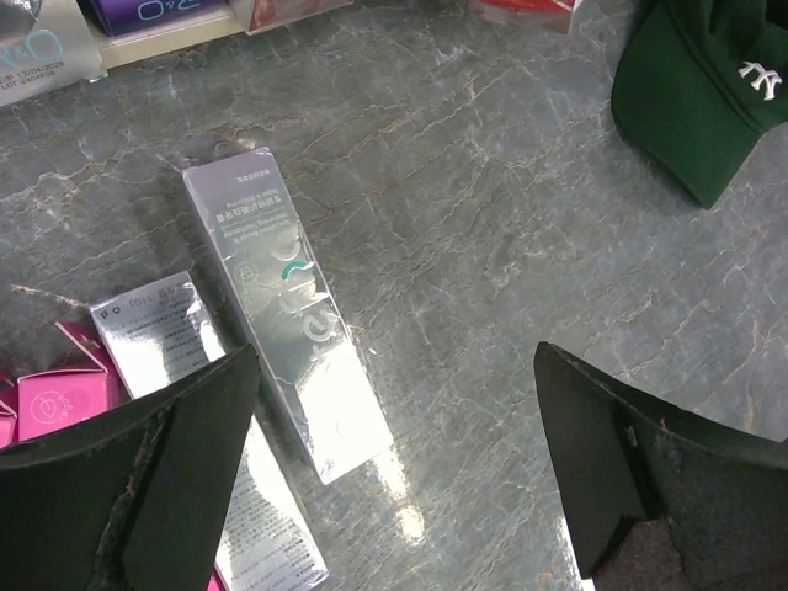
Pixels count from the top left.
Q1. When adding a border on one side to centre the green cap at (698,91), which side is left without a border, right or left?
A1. Left.

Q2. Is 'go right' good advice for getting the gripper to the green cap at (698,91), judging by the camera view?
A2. Yes.

